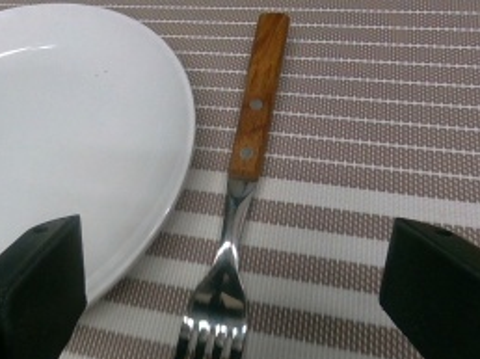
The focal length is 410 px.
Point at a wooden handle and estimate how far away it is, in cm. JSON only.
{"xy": [250, 146], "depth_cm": 17.8}
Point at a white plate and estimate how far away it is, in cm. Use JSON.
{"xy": [19, 127], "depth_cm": 21.2}
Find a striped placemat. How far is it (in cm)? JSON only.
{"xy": [408, 136], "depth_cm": 17.9}
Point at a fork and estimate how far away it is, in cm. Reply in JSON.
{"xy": [214, 330], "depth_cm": 15.2}
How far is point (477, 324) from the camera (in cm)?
7.0
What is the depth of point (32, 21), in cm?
23.5
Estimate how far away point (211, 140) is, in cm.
19.5
